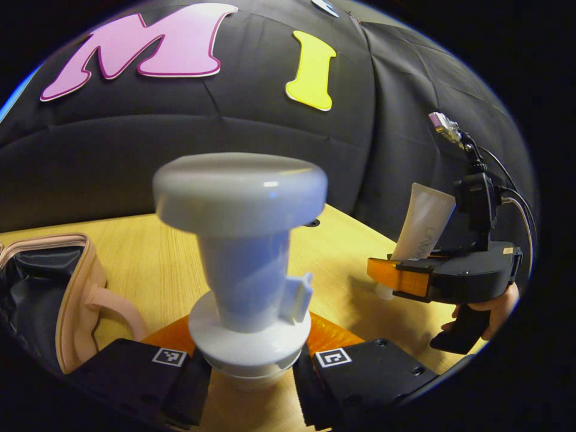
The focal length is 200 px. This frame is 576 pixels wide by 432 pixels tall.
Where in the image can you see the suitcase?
(43,287)

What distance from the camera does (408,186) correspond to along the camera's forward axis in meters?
0.594

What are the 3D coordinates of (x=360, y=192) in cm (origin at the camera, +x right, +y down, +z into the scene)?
(27.5, -9.7, 68.9)

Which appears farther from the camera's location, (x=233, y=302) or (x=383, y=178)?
(x=383, y=178)

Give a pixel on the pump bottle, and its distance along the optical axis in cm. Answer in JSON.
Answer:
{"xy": [244, 263], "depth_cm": 5.4}

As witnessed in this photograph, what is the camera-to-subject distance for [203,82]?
0.243m

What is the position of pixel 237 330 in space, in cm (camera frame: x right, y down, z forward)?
(-2.0, 5.8, 7.1)

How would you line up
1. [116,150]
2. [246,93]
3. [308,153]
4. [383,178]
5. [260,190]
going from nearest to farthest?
[260,190] < [116,150] < [246,93] < [308,153] < [383,178]

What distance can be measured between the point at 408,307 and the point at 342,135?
50.0cm

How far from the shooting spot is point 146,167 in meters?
0.280

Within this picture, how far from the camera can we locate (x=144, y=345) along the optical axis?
54mm

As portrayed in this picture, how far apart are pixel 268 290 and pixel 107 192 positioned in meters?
0.402

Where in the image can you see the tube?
(424, 221)

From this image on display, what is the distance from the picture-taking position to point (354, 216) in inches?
28.75

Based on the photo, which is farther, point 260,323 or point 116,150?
point 116,150

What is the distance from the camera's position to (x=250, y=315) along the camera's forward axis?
67 millimetres

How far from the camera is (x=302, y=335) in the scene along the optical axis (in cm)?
7.7

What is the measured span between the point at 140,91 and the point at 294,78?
0.321 metres

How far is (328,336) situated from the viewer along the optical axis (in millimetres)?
90

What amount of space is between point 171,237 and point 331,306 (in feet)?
0.947
